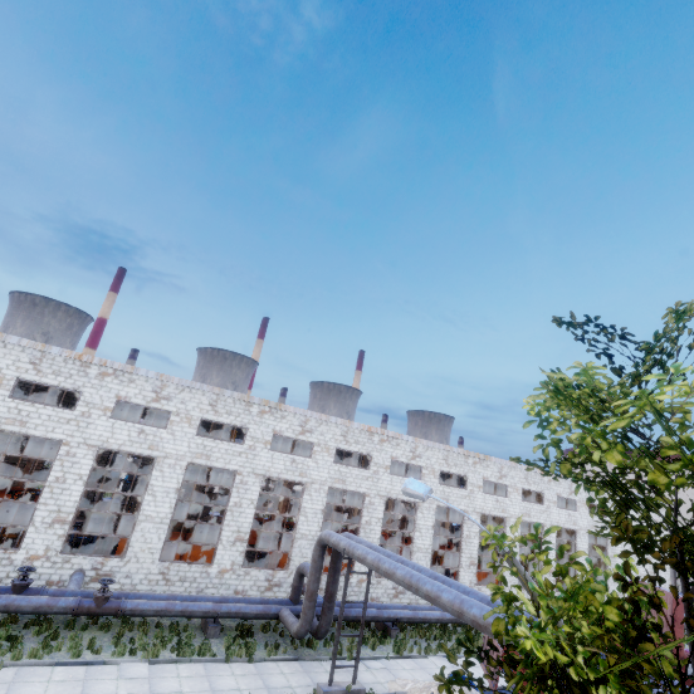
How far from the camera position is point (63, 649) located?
1516cm

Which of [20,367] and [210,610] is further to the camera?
[20,367]

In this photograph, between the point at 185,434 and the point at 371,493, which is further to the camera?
the point at 371,493

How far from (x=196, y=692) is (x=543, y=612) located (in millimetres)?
16060

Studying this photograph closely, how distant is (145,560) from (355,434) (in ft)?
45.8

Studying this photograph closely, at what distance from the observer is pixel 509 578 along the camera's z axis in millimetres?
31974

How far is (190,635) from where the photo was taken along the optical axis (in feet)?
56.1

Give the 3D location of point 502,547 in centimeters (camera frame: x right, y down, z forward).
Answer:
(162, 210, 421)

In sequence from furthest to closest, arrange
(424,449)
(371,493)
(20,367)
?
(424,449) > (371,493) > (20,367)

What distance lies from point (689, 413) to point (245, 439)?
2358 centimetres

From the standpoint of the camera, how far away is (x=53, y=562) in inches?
772

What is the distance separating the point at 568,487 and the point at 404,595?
19545mm

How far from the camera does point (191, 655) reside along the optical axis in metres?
16.2

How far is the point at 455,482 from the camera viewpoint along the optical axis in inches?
2124

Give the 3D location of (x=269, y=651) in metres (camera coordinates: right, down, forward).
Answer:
(-3.31, 13.12, 17.53)

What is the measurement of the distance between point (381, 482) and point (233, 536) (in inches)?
408

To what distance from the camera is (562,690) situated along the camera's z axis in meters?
3.34

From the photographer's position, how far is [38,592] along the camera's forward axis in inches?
655

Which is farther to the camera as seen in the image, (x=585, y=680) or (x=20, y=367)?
(x=20, y=367)

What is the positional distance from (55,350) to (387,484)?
71.3 feet

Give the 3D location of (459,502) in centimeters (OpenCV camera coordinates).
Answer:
(870, 1206, 3116)

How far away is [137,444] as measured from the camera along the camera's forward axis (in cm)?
2210

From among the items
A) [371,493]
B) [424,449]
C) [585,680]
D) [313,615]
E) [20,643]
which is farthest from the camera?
[424,449]
